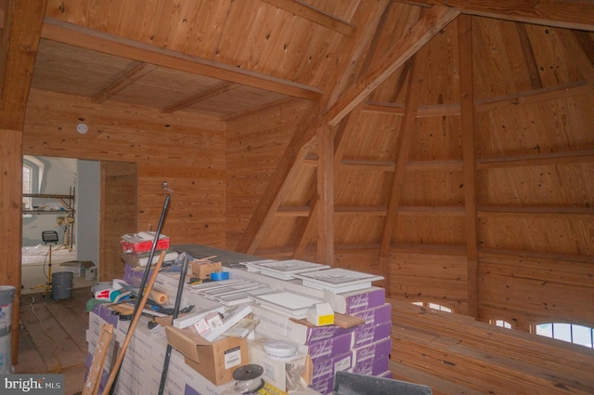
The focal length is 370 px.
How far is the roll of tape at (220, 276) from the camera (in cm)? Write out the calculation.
Edge pixels: (209, 276), (229, 275)
True span ~ 15.1 cm
Span in the image = sqrt((229 - 209)**2 + (276 - 275)**2) = 20 px
Distance = focal length * true span / span in the image = 370 * 15.1 / 20 = 279.4 cm
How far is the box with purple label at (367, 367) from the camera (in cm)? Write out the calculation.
Edge pixels: (352, 372), (388, 365)
True span ~ 23.2 cm
Span in the image = sqrt((388 - 352)**2 + (372 - 365)**2) = 37 px
Distance = focal length * true span / span in the image = 370 * 23.2 / 37 = 232.0 cm
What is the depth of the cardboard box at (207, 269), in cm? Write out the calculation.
Edge pixels: (188, 269), (222, 269)
True span ~ 26.9 cm
Span in the image = 222 - 188 = 34 px
Distance = focal length * true span / span in the image = 370 * 26.9 / 34 = 292.7 cm
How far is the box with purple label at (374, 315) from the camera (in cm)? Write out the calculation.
Edge pixels: (354, 316), (390, 304)
True span ~ 24.1 cm
Span in the image = sqrt((390 - 354)**2 + (316 - 304)**2) = 38 px
Distance = focal length * true span / span in the image = 370 * 24.1 / 38 = 234.7 cm
